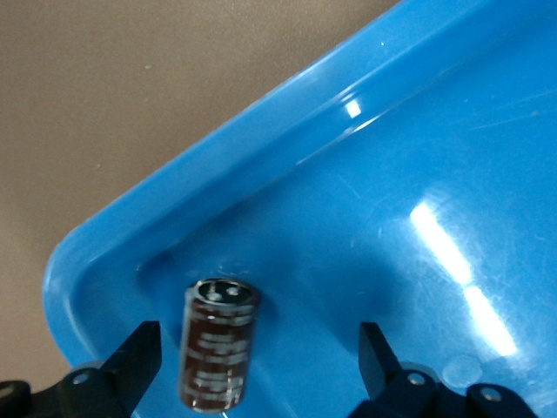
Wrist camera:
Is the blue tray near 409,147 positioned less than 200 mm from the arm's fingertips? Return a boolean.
true
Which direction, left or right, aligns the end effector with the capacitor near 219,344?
left
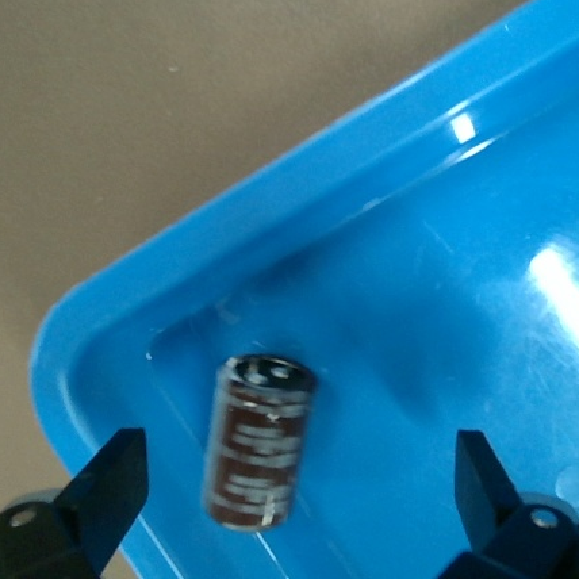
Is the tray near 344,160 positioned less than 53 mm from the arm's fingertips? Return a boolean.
false
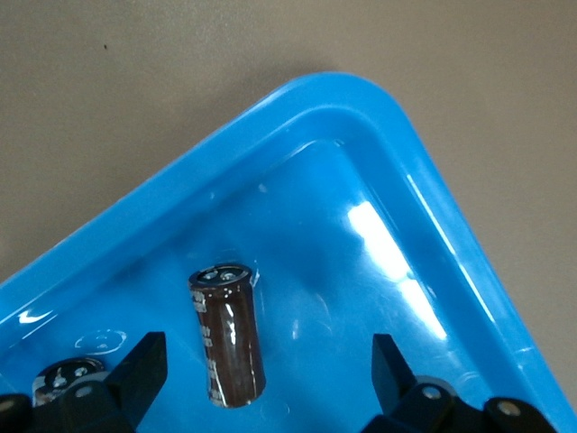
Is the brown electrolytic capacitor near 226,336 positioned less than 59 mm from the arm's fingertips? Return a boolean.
true
